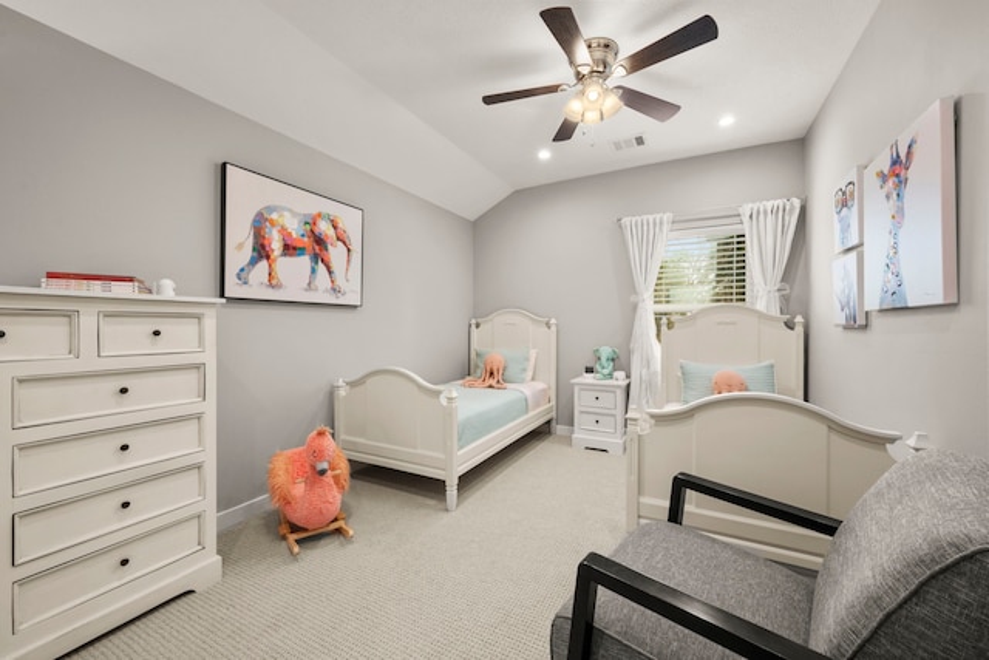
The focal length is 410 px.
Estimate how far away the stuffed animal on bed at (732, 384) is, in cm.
286.8
